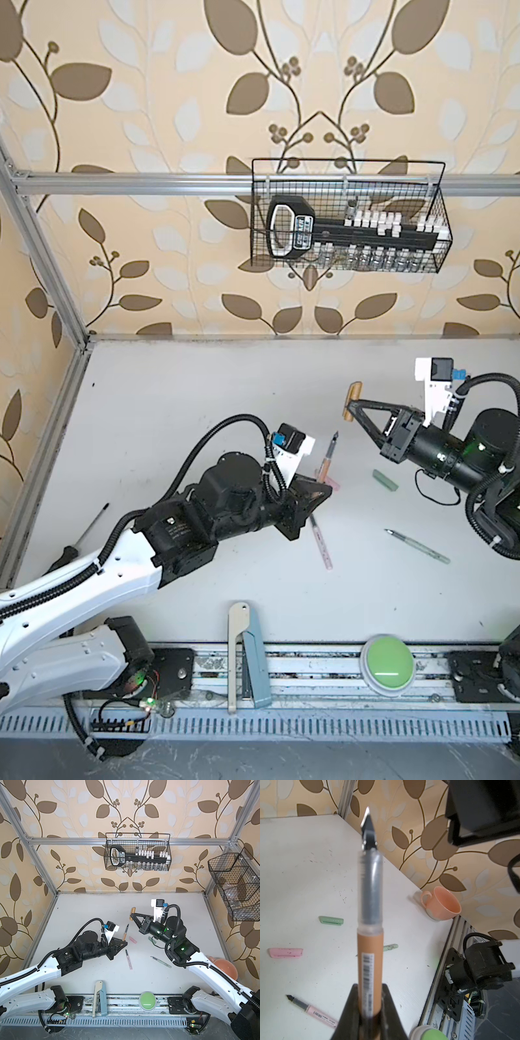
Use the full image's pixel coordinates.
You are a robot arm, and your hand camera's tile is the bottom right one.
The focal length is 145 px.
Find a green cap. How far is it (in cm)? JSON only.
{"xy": [331, 920], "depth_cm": 36.1}
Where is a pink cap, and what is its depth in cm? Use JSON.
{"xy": [285, 953], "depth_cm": 28.2}
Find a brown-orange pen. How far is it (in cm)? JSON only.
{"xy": [369, 956], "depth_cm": 6.3}
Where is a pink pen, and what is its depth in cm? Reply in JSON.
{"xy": [311, 1011], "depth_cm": 25.1}
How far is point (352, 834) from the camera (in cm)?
66.2
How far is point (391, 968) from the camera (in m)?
0.365
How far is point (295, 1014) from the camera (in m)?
0.244
